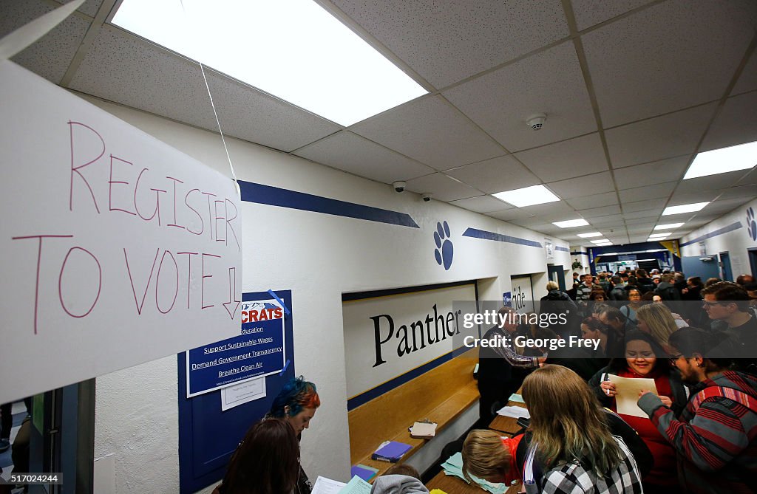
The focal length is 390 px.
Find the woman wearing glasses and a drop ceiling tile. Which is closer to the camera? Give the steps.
Woman wearing glasses: pixel (666, 393), depth ≈ 187.7 cm
Drop ceiling tile: pixel (186, 84), depth ≈ 148.9 cm
Compare the depths: 148.9 < 187.7
Closer to the camera: drop ceiling tile
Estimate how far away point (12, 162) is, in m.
0.75
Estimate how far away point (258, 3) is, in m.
1.21
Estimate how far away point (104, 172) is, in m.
0.86
